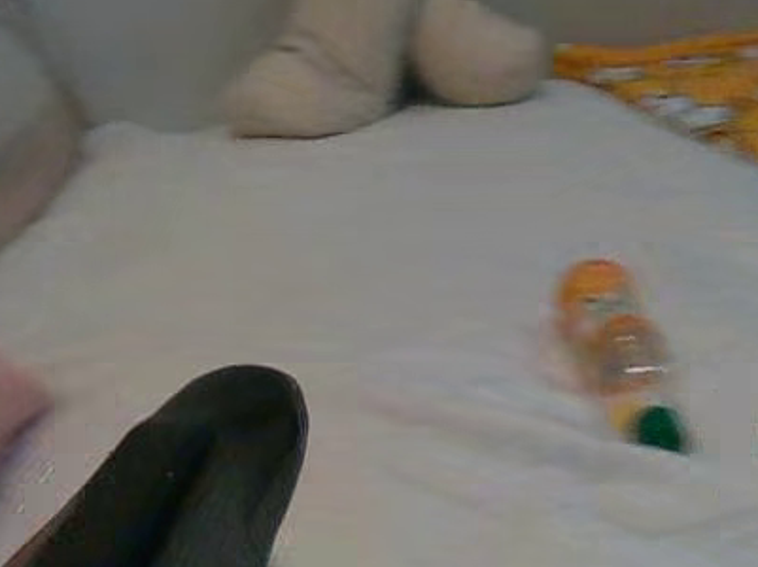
If the cream stuffed toy at pixel (375, 14) drifted to the right in the image and the small bottle at pixel (617, 348) didn't move, would the two get closer horizontally?
yes
If you pan a magnifier downward starting at the photo's top edge, which of the small bottle at pixel (617, 348) or the cream stuffed toy at pixel (375, 14) does it pass over first?
the cream stuffed toy
To push the small bottle at pixel (617, 348) away from the cream stuffed toy at pixel (375, 14), should I put my hand on the left or right side of the small bottle at pixel (617, 348), as seen from the camera?
left
If the photo is revealed on screen with an upward wipe, which of the small bottle at pixel (617, 348) or the cream stuffed toy at pixel (375, 14) shows up first?
the small bottle
If this scene were split into depth-ordered layers for compositing, would the layer for the cream stuffed toy at pixel (375, 14) sit above the layer for the small bottle at pixel (617, 348)?
no
